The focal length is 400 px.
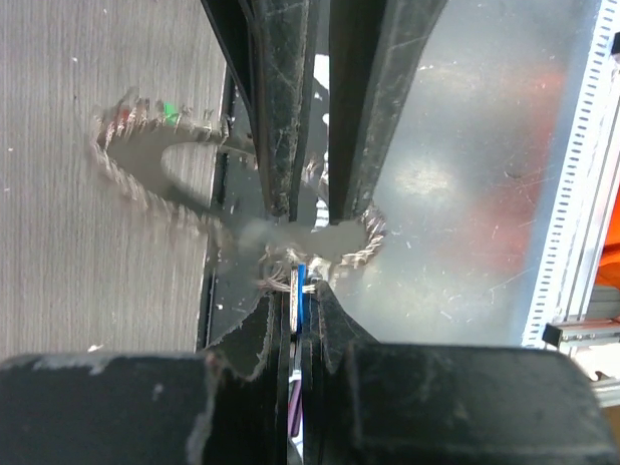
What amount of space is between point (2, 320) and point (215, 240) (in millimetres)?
204

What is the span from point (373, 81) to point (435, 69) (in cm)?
43.4

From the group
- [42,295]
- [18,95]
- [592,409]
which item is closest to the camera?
[592,409]

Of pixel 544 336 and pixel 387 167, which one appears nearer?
pixel 387 167

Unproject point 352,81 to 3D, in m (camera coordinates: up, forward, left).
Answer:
(0.033, 0.085, -0.009)

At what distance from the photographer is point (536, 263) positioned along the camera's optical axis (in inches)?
22.55

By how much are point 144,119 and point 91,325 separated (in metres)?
0.206

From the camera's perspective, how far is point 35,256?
353mm

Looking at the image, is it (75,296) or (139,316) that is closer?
(75,296)

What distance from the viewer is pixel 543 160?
542 millimetres

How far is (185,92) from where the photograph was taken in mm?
371

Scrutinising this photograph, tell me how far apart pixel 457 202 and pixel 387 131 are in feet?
1.490

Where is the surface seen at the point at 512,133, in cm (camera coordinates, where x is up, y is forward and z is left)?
(12.9, 51.4, -26.4)

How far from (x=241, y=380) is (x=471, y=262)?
0.536 metres

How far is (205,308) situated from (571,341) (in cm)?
54.5

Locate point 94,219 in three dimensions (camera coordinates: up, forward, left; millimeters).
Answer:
(12, 365, 201)

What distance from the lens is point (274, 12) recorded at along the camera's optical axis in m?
0.067

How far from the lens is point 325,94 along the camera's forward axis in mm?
403

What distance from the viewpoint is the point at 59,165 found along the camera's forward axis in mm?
347

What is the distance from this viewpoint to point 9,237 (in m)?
0.343

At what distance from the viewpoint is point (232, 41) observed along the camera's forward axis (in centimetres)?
10.0

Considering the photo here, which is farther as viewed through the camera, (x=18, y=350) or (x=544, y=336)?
(x=544, y=336)

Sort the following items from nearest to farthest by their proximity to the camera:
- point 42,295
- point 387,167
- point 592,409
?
point 592,409 → point 42,295 → point 387,167
